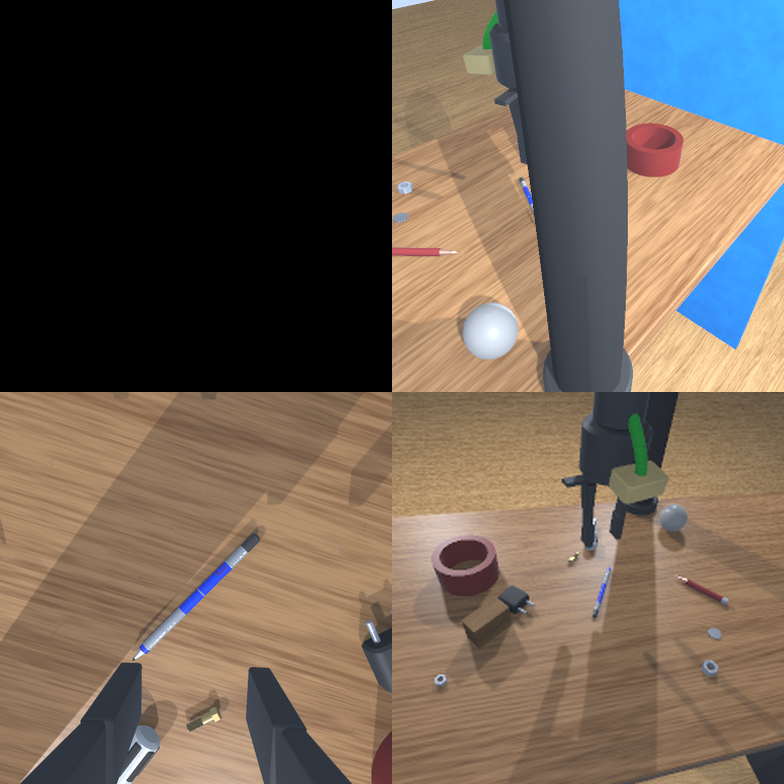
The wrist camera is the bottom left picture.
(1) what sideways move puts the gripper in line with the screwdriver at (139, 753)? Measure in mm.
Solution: For the screwdriver at (139, 753): 39 millimeters to the left.
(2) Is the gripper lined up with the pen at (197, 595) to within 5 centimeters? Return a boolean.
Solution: True
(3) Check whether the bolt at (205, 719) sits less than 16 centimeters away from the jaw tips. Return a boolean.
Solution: True
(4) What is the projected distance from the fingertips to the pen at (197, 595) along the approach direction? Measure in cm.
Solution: 8.9 centimeters from the fingertips.
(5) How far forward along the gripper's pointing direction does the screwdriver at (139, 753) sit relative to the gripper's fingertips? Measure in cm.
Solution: The screwdriver at (139, 753) is 7.4 centimeters ahead.
